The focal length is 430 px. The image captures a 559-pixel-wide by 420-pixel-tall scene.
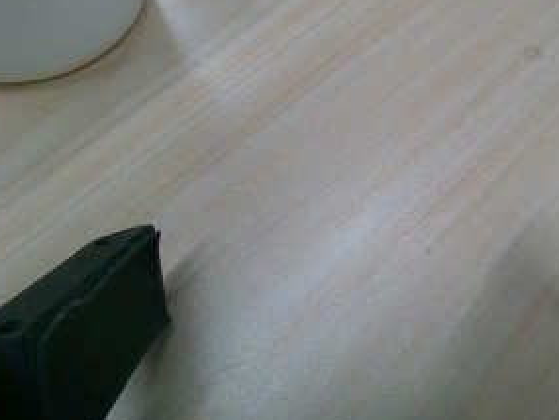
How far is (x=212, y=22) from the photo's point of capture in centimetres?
14.4

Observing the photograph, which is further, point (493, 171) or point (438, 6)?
point (438, 6)

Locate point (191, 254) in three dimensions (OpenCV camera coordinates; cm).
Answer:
(-2.1, 1.1, 10.8)

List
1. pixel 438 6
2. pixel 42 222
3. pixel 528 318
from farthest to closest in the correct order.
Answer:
pixel 438 6, pixel 42 222, pixel 528 318

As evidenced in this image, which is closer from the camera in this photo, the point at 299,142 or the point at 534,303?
the point at 534,303

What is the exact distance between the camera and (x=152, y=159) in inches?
4.80

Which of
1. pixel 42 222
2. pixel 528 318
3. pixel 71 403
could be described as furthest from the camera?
pixel 42 222

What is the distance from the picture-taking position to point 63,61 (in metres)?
0.13

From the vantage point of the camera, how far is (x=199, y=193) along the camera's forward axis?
0.12m

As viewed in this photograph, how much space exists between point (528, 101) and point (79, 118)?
0.433 feet

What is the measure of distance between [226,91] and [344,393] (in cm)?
9.0

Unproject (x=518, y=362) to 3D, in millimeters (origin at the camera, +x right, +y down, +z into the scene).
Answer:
(53, 34, 89)

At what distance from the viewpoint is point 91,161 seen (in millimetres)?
123

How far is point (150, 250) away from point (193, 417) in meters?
0.04

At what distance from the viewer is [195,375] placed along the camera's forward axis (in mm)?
96

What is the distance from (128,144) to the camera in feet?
0.41

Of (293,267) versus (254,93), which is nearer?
(293,267)

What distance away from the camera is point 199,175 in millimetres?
118

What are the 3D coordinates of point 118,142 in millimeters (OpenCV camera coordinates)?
(-45, -19, 126)

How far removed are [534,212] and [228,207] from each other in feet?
0.26

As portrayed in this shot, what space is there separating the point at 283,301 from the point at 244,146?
0.05 meters

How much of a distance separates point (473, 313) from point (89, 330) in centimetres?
7.9

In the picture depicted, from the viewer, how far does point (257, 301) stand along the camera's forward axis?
0.10 metres
